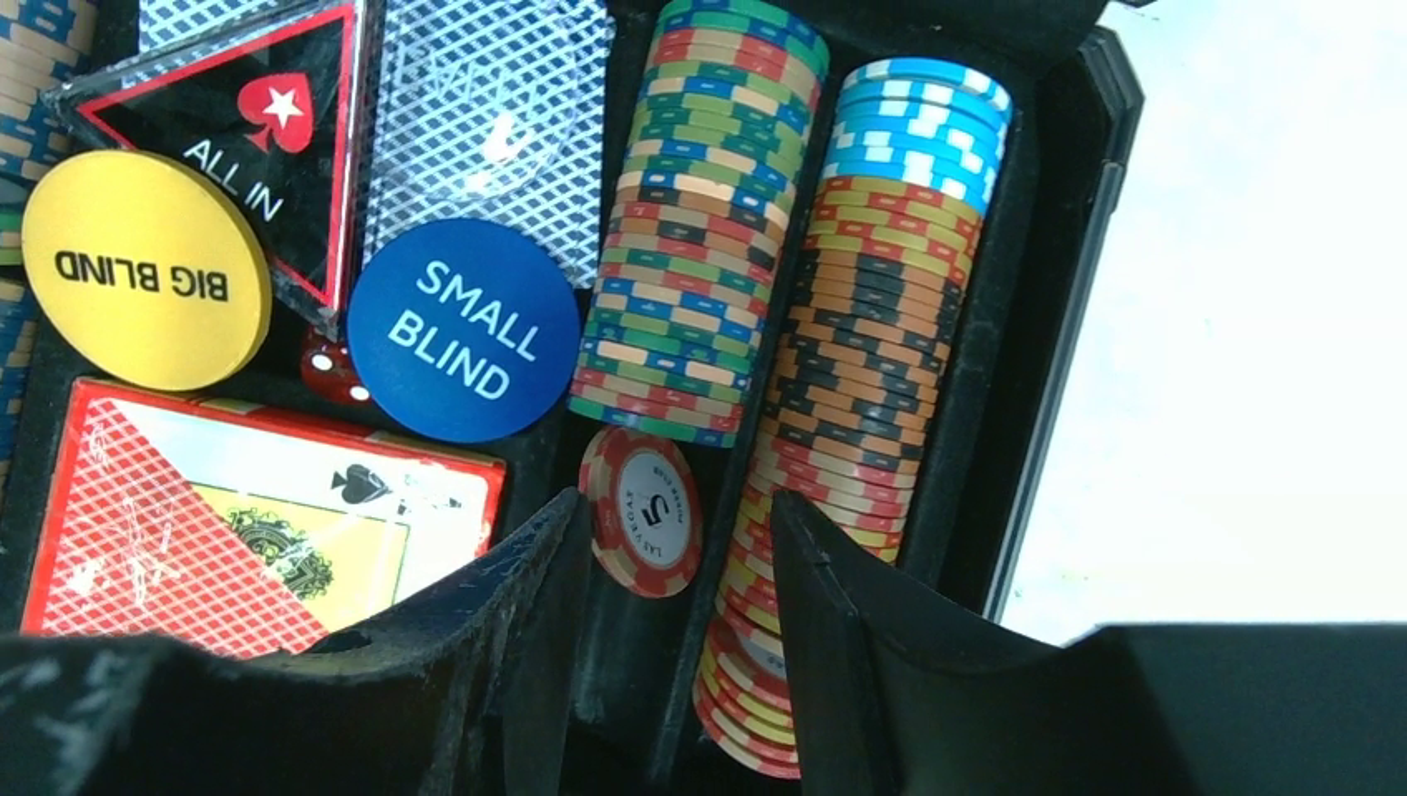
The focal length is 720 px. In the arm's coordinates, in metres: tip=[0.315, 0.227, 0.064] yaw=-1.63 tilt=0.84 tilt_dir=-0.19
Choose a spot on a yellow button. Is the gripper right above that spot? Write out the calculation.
Yellow button: at (143, 256)
Going straight down, the gripper lands at: (677, 491)
Offset right in the picture ≈ -0.107 m
Offset up in the picture ≈ 0.050 m
Picture right, in the arm's axes = (cos(yaw), sin(yaw)) = (cos(-1.63), sin(-1.63)) = (-0.059, -0.998)
Picture up, in the arm's axes = (-sin(yaw), cos(yaw)) = (0.998, -0.059)
Move = offset right * picture right + offset up * picture up = -0.107 * (-0.059, -0.998) + 0.050 * (0.998, -0.059) = (0.056, 0.104) m
New position = tip + move = (0.315, 0.227) + (0.056, 0.104) = (0.371, 0.331) m
Length of the move = sqrt(0.056^2 + 0.104^2) = 0.118 m
Lined up (within 0.02 m)? 0.118 >= 0.02, so no
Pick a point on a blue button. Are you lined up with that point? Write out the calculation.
Blue button: at (462, 314)
Going straight down, the gripper lands at: (677, 491)
Offset right in the picture ≈ -0.047 m
Offset up in the picture ≈ 0.039 m
Picture right, in the arm's axes = (cos(yaw), sin(yaw)) = (cos(-1.63), sin(-1.63)) = (-0.059, -0.998)
Picture up, in the arm's axes = (-sin(yaw), cos(yaw)) = (0.998, -0.059)
Move = offset right * picture right + offset up * picture up = -0.047 * (-0.059, -0.998) + 0.039 * (0.998, -0.059) = (0.042, 0.045) m
New position = tip + move = (0.315, 0.227) + (0.042, 0.045) = (0.357, 0.272) m
Length of the move = sqrt(0.042^2 + 0.045^2) = 0.062 m
Lined up (within 0.02 m)? 0.062 >= 0.02, so no
